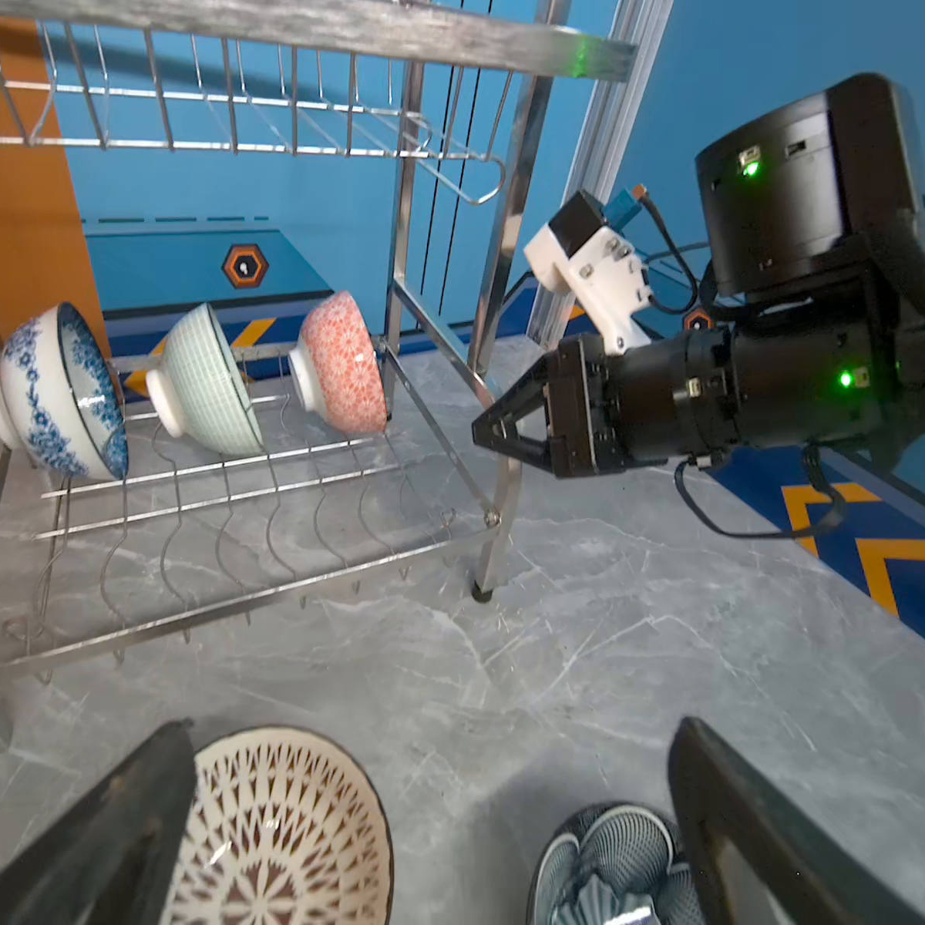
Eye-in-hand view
How wide should I open the fingers to get around the reddish-outside bowl @ (336,335), in inches? 1.8 inches
closer one? the reddish-outside bowl @ (336,335) / the white lattice-patterned bowl @ (284,849) The white lattice-patterned bowl
